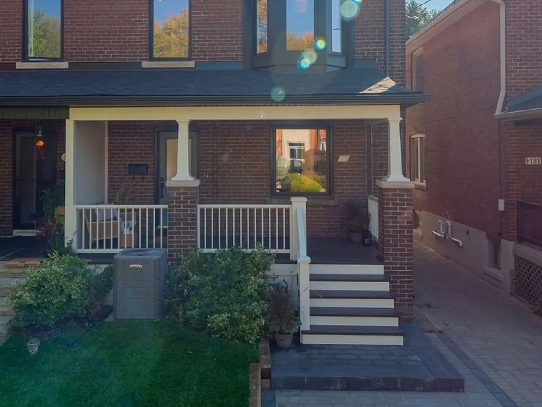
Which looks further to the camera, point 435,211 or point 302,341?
point 435,211

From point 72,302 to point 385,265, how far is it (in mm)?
4976

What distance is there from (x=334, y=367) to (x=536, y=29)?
8594 mm

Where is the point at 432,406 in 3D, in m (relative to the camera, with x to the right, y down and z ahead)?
(1.93, 2.38, 6.22)

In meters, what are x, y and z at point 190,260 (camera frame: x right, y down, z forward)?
(-1.33, 0.88, 7.93)

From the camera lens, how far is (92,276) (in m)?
7.64

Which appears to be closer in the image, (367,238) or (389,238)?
(389,238)

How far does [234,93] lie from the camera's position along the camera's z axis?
26.9 feet

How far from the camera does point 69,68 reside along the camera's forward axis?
10.1m

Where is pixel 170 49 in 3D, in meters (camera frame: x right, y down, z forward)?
(-2.25, -3.47, 10.28)

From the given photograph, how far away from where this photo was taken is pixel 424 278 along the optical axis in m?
12.1

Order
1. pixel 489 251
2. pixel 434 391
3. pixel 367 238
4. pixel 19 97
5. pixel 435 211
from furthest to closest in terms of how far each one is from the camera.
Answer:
1. pixel 435 211
2. pixel 489 251
3. pixel 367 238
4. pixel 19 97
5. pixel 434 391

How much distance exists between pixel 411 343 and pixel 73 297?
5.14m

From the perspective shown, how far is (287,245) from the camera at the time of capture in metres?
9.32

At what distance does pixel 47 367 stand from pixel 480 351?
249 inches

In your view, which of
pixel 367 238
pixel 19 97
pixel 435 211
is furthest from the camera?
pixel 435 211

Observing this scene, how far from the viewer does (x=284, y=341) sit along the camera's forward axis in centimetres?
747

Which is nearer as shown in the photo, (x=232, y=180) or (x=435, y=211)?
(x=232, y=180)

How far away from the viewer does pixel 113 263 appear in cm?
792

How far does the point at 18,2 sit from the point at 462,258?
1283cm

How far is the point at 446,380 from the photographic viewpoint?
657 centimetres

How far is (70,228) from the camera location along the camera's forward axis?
859cm

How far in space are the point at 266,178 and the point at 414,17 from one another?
37.6 m
